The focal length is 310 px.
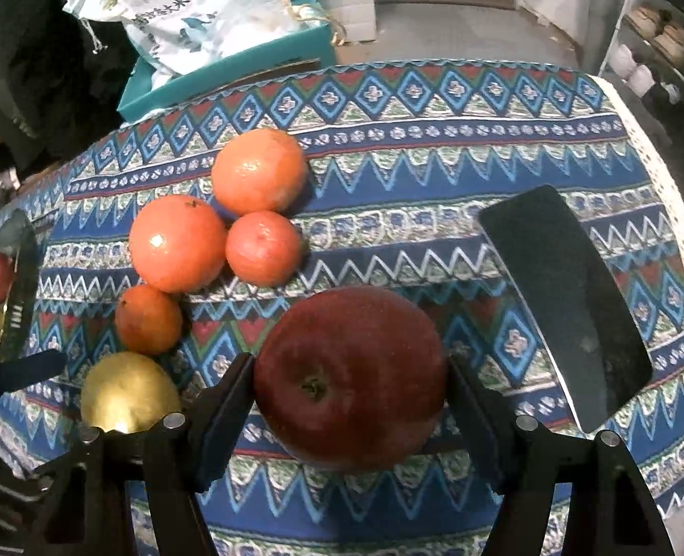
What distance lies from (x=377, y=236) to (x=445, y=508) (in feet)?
0.56

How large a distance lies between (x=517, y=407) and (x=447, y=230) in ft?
0.40

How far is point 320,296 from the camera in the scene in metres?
0.11

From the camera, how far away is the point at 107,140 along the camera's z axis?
0.860 ft

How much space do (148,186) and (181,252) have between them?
0.462 ft

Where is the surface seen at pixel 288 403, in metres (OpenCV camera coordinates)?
(-0.016, 0.038, 0.088)

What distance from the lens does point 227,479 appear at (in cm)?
14.9

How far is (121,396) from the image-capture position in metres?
0.12

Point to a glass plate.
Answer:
(23,235)

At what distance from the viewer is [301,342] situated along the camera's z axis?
0.09 metres

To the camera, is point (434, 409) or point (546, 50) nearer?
point (434, 409)

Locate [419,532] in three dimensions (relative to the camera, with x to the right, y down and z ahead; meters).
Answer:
(0.039, 0.132, 0.119)

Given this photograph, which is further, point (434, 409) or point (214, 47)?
point (214, 47)

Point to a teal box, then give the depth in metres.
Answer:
(221,72), 0.360 metres

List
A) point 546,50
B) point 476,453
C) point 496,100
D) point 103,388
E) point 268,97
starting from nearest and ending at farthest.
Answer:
point 476,453 → point 103,388 → point 496,100 → point 268,97 → point 546,50

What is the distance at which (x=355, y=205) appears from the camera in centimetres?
21.6

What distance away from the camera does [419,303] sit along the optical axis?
18.5 cm

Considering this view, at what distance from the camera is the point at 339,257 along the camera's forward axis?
8.06 inches

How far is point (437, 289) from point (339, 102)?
0.17m

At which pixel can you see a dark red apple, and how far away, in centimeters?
(349,377), 8.3 centimeters
